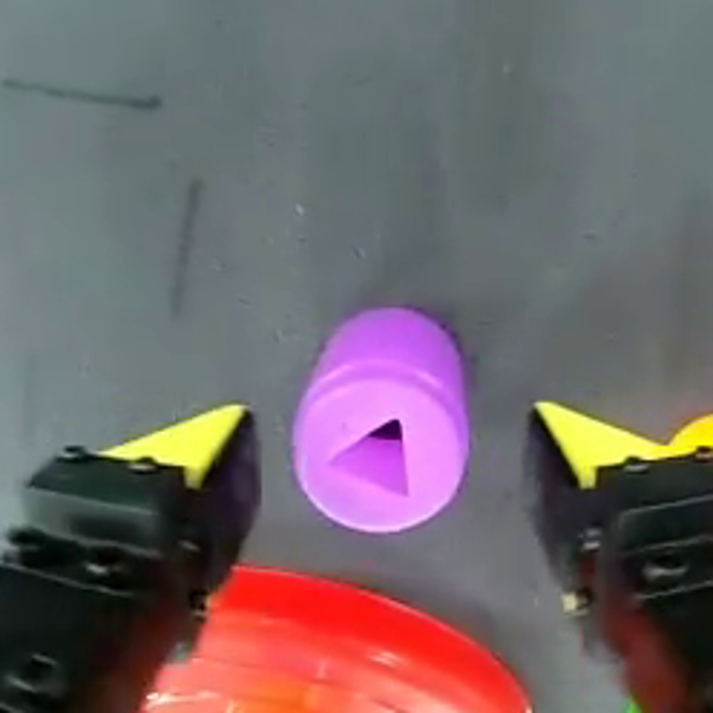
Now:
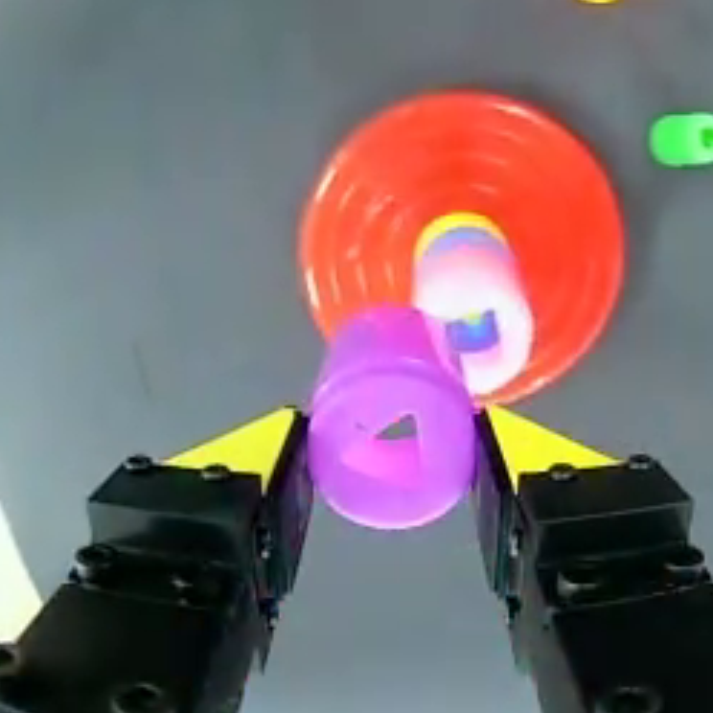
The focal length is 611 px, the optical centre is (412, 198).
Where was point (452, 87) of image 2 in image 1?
[345, 579]
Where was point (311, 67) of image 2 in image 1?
[105, 429]
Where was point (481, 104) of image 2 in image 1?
[378, 654]
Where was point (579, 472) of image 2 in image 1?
on the gripper
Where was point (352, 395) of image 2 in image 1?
moved
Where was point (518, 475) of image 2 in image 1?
on the gripper
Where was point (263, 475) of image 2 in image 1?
on the gripper
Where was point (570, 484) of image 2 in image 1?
on the gripper
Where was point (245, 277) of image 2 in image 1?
out of view
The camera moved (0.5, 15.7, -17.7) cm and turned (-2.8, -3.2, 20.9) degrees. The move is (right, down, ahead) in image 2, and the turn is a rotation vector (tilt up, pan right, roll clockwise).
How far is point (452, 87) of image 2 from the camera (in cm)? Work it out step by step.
In image 1: (345, 579)
Lens distortion: too large to triangulate
Depth ≈ 32.6 cm
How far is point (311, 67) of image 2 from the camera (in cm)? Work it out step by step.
In image 1: (105, 429)
Lens distortion: too large to triangulate
Depth ≈ 33.3 cm
